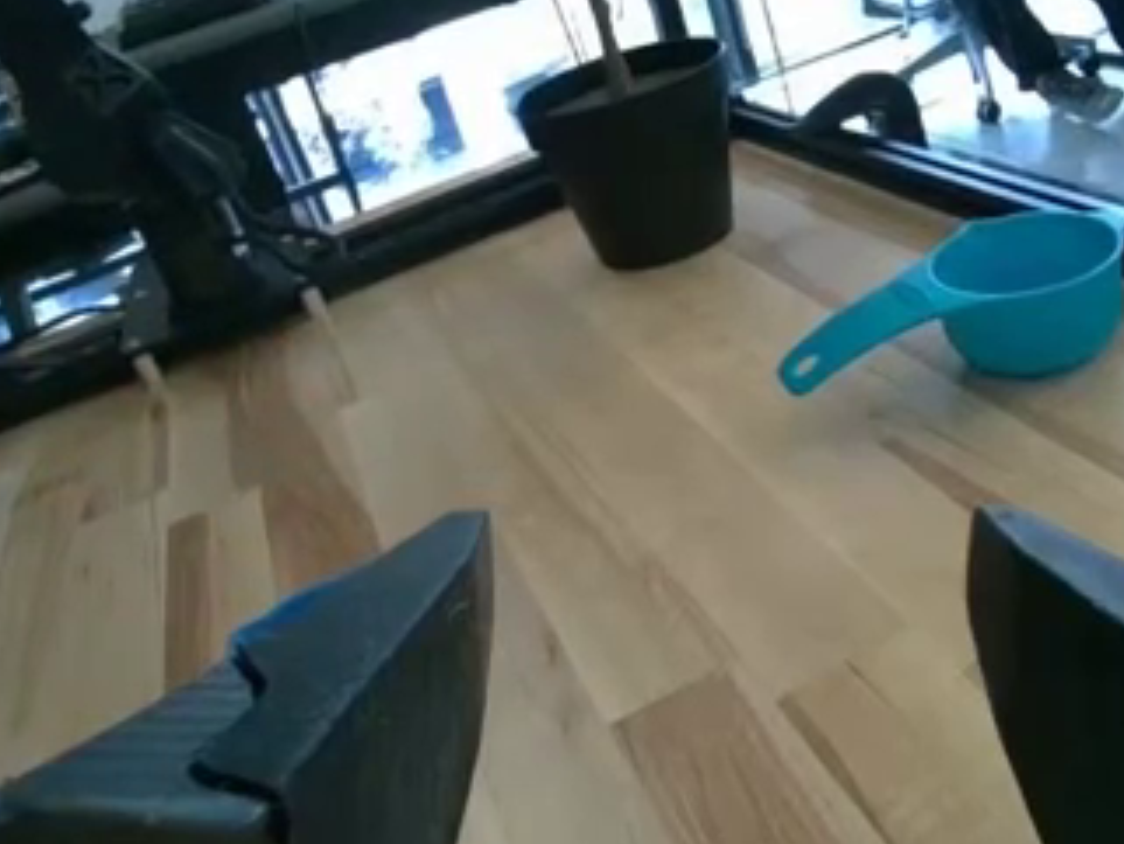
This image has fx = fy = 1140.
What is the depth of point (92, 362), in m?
0.704
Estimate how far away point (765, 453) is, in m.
0.432
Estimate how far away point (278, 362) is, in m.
0.661
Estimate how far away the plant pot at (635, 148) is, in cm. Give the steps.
True size ≈ 9.5 cm
Edges: (561, 185), (727, 130)
Size in pixels = √((727 − 561)² + (185 − 130)²) = 175 px
Depth = focal length × true size ÷ size in pixels = 1140 × 9.5 ÷ 175 = 61.9 cm
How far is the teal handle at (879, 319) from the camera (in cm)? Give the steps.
True size ≈ 6.8 cm
Edges: (781, 373), (944, 284)
Size in pixels = √((944 − 781)² + (373 − 284)²) = 186 px
Depth = focal length × true size ÷ size in pixels = 1140 × 6.8 ÷ 186 = 41.7 cm
